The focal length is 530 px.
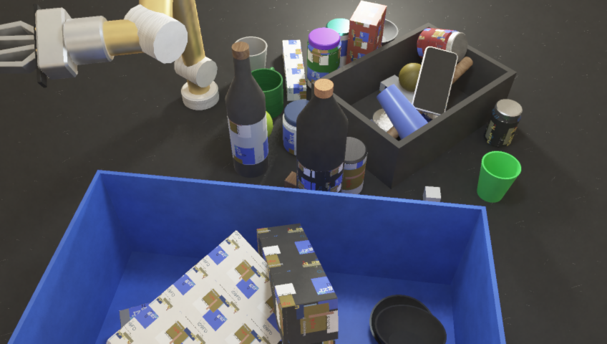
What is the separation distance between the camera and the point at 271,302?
0.710 meters

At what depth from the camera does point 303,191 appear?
0.800 meters

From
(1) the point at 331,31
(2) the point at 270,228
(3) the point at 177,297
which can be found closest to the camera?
(3) the point at 177,297

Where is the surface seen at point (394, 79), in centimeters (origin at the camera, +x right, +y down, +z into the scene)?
(22.0, -22.5, 127.6)

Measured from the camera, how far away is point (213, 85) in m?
1.266

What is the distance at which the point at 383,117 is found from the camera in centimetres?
118.7

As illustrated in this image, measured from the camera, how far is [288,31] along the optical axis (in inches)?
58.53

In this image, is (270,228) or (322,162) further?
(322,162)

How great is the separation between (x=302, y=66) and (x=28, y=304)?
0.849m

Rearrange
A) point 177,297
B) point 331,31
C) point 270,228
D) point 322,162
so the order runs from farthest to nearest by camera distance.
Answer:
1. point 331,31
2. point 322,162
3. point 270,228
4. point 177,297

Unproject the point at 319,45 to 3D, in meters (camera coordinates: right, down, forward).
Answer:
(0.037, -0.290, 1.207)

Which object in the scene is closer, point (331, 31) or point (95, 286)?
point (95, 286)

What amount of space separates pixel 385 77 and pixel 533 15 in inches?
23.24

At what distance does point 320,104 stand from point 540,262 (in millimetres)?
515

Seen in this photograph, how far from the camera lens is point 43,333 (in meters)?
0.701

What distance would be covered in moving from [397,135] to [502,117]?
22.5 centimetres

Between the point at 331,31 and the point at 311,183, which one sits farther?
the point at 331,31

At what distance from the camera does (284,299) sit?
25.29 inches

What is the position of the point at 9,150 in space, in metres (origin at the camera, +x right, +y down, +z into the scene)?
(-0.650, -0.047, 1.161)

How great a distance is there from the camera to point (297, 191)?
800 mm

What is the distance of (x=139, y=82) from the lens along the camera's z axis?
1.329 metres

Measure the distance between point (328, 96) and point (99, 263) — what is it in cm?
45.7

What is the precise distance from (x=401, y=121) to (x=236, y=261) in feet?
1.786
